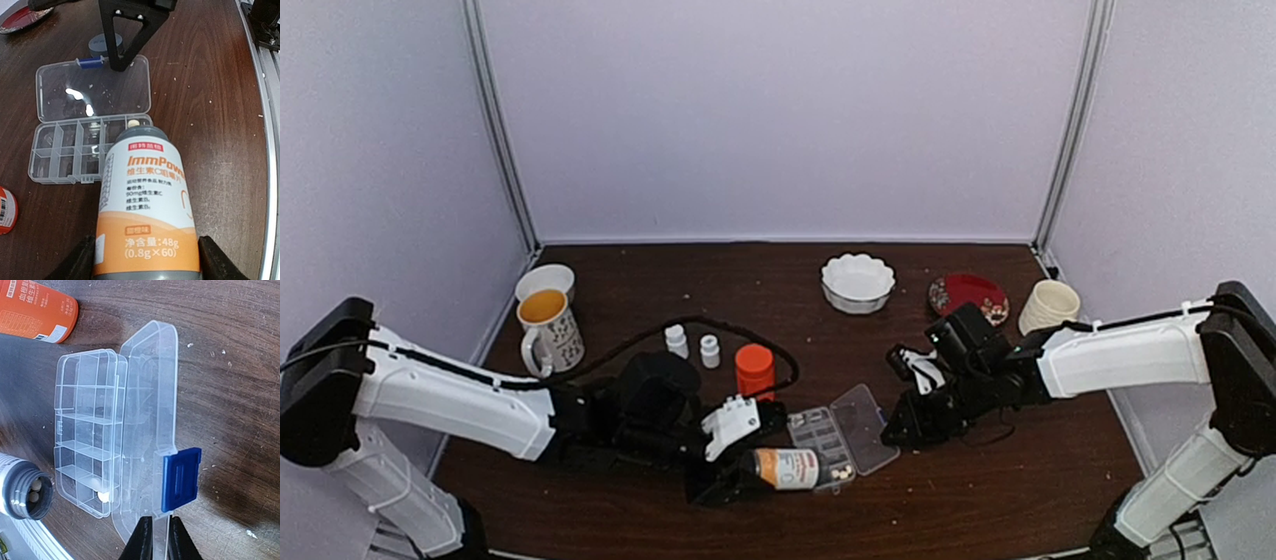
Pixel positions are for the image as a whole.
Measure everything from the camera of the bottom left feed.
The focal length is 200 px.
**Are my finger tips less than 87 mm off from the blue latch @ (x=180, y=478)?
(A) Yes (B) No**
(A) Yes

